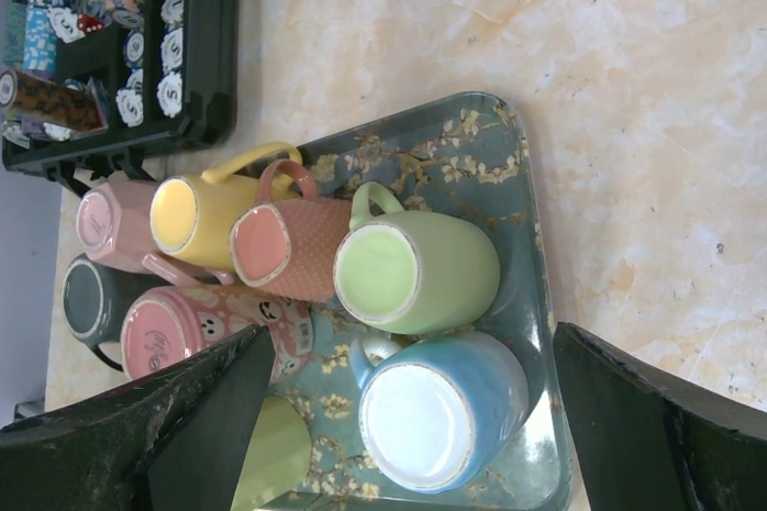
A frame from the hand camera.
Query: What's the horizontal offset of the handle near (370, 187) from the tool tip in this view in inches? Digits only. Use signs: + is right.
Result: -1.3
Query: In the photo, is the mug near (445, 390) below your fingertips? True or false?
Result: True.
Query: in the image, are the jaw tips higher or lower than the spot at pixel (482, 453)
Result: Higher.
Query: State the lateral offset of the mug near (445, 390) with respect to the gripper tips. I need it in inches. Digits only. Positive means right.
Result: 0.6
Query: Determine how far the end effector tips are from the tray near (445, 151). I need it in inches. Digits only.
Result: 9.3
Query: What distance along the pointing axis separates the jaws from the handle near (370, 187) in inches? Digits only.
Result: 6.8
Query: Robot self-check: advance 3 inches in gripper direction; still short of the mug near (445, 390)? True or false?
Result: False.
